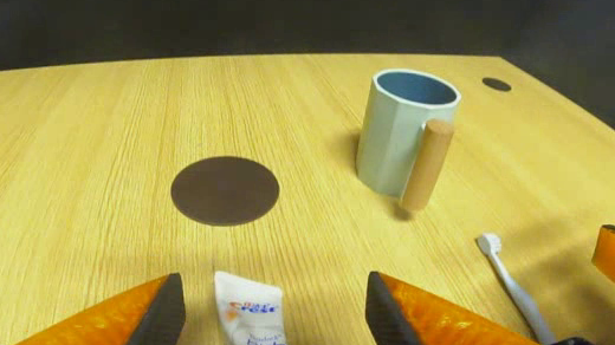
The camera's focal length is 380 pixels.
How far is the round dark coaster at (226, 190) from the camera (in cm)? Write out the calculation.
Real size ≈ 8.3 cm
Edge pixels: (170, 191), (279, 191)
Size in pixels = 279 − 170 = 109 px
Distance from the camera = focal length × real size / size in pixels = 380 × 8.3 / 109 = 28.9 cm
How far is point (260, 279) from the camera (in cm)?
21.4
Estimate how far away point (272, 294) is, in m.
0.20
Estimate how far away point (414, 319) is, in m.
0.10
